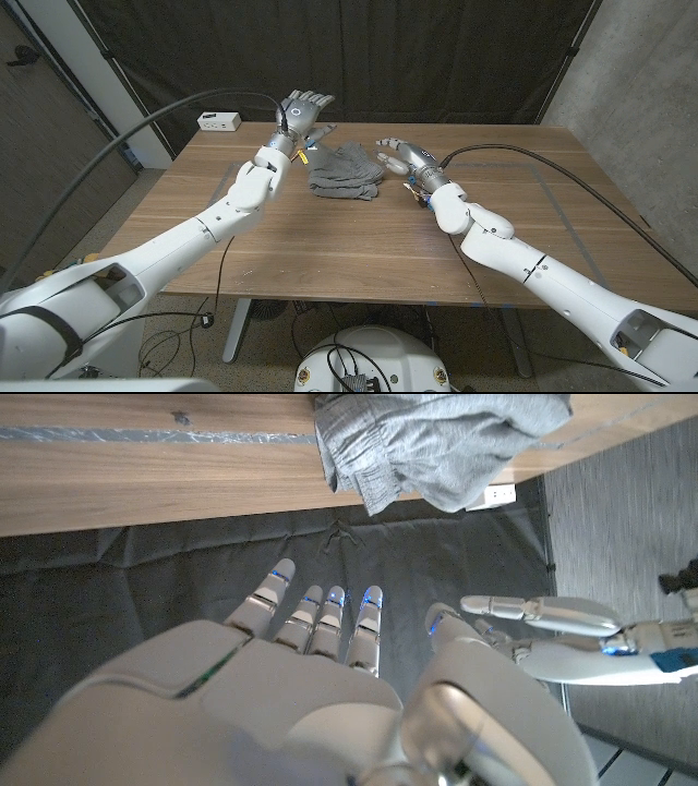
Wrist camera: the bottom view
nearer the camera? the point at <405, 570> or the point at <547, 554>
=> The point at <405, 570>.
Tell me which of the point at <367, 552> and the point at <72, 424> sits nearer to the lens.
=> The point at <72, 424>.
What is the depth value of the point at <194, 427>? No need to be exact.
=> Roughly 20cm.
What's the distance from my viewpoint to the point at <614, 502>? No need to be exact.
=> Roughly 141cm.
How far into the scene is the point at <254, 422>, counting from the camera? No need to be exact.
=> Roughly 21cm.
